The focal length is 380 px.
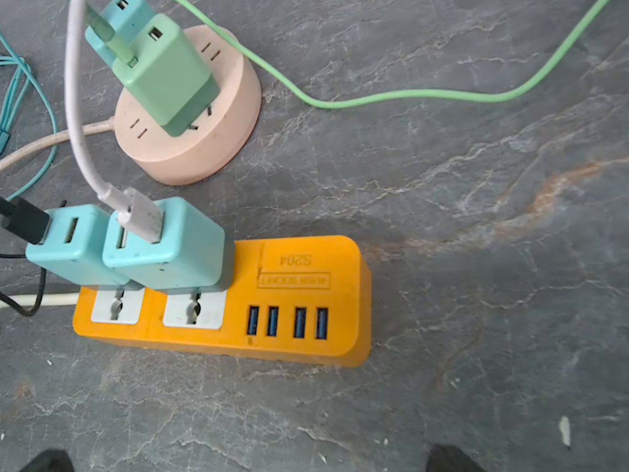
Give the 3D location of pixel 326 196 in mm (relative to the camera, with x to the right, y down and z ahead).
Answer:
(5, -20, 213)

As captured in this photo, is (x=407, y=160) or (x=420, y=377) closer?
(x=420, y=377)

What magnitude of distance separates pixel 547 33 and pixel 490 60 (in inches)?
1.03

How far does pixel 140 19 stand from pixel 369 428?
0.23 m

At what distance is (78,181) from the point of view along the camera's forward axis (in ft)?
0.92

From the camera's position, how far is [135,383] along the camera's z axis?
202mm

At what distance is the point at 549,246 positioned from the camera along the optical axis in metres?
0.18

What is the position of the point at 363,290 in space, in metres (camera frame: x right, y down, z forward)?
(0.019, 0.022, 0.164)

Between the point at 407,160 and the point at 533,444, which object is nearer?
the point at 533,444

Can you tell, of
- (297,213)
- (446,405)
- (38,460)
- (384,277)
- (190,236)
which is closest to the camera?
(38,460)

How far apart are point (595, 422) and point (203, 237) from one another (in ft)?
0.51

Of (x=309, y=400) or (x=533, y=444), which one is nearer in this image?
(x=533, y=444)

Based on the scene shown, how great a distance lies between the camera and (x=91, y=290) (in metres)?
0.20

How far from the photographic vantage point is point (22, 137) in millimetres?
328

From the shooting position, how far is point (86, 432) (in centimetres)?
19.9

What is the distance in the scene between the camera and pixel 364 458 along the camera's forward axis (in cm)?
16.3

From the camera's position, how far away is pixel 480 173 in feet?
0.64

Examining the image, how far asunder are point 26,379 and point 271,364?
178 mm

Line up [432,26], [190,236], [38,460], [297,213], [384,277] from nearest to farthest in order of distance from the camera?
[38,460] → [190,236] → [384,277] → [297,213] → [432,26]

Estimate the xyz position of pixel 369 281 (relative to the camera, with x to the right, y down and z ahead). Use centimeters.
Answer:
(2.4, 2.0, 18.2)

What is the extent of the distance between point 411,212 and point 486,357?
0.07m

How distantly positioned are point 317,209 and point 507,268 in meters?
0.09

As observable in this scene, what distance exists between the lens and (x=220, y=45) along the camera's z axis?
0.24 m
